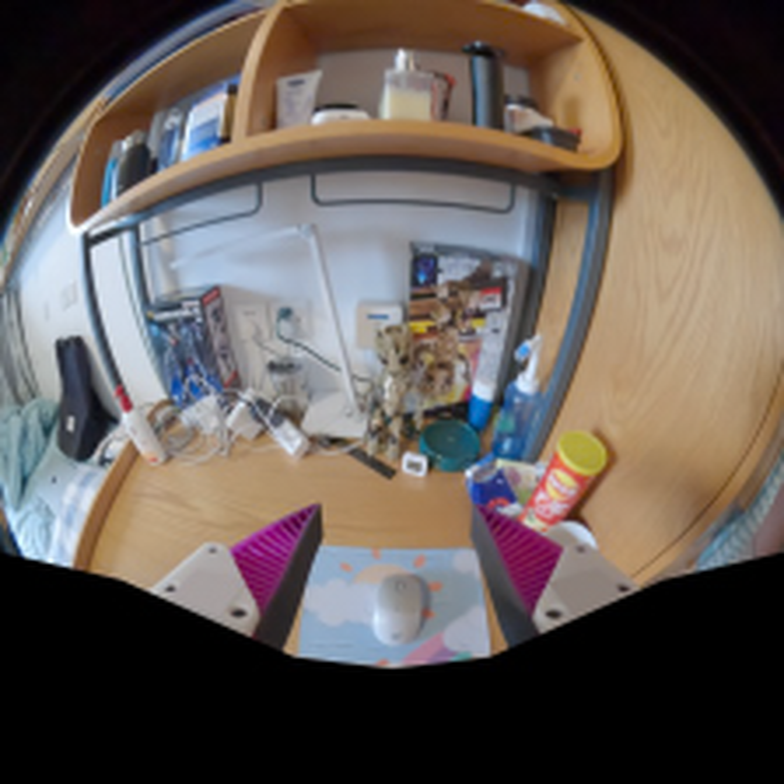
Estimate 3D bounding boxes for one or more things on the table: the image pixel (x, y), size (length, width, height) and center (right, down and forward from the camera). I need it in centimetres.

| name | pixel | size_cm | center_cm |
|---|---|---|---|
| green round container | [449, 446] | [11.4, 10.4, 3.7] | [11.4, 10.9, 58.9] |
| white power strip | [281, 428] | [12.8, 4.4, 9.9] | [-21.6, 7.3, 57.6] |

